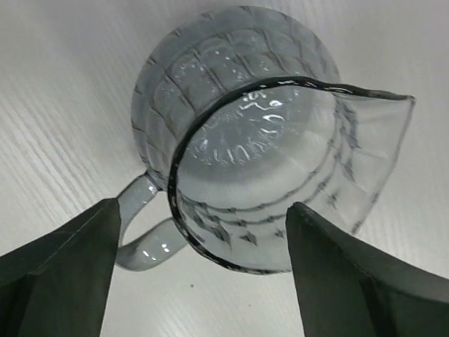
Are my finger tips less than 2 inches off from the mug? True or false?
false
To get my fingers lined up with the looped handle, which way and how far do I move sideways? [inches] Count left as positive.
0.6
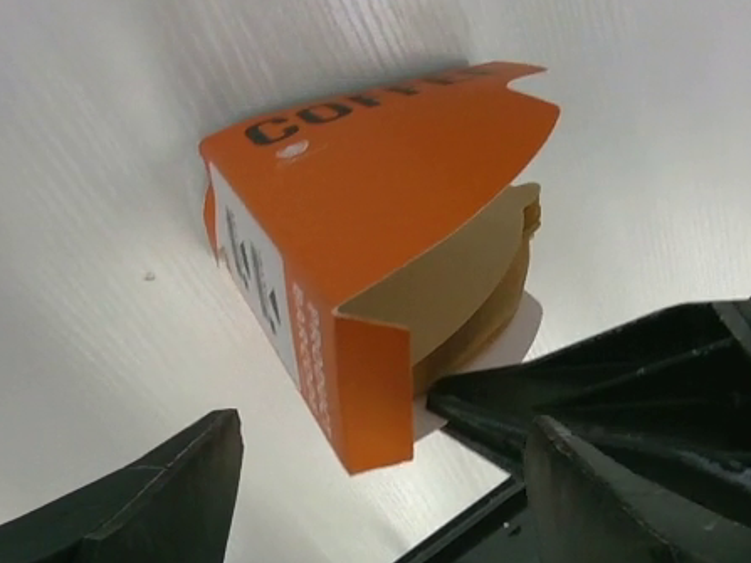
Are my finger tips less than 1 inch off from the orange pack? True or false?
false
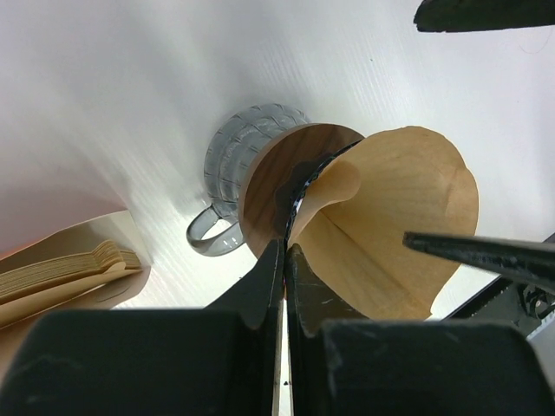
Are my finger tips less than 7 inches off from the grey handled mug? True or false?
true
